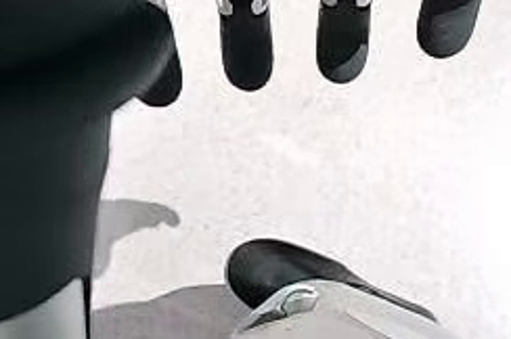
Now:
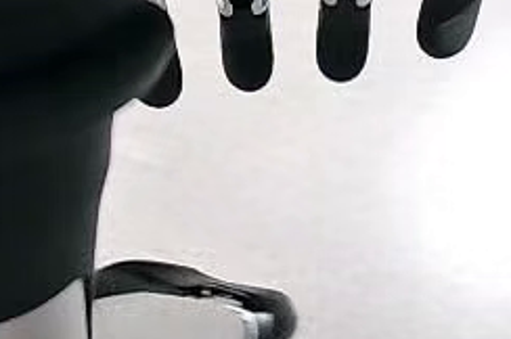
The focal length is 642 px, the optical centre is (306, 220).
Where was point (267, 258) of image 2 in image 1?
[416, 265]
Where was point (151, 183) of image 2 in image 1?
[312, 159]
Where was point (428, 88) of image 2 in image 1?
out of view
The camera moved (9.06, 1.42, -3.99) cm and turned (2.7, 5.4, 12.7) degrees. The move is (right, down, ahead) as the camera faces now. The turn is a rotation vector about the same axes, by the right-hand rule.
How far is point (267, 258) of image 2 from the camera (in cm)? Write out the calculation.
Same point in image 1: (416, 265)
Lens distortion: small
With the camera's turn undone = (416, 265) rotated by (-2.7, -5.4, -12.7) degrees = (366, 276)
Shift in x = 366 - 267 = 99 px
Pixels from centre = 366 - 306 = 60 px
Depth = (focal length · move right - pixels from centre · move ahead) / shift = (642 · 9.06 - 60 · (-3.99)) / 99 = (5816.52 - (-239.4)) / 99 = 6055.92 / 99 = 61.2 cm
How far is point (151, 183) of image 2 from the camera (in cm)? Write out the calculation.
Same point in image 1: (312, 159)
Lens distortion: small
With the camera's turn undone = (312, 159) rotated by (-2.7, -5.4, -12.7) degrees = (242, 196)
Shift in x = 242 - 151 = 91 px
Pixels from centre = 242 - 306 = -64 px
Depth = (focal length · move right - pixels from centre · move ahead) / shift = (642 · 9.06 - (-64) · (-3.99)) / 91 = (5816.52 - 255.36) / 91 = 5561.16 / 91 = 61.1 cm
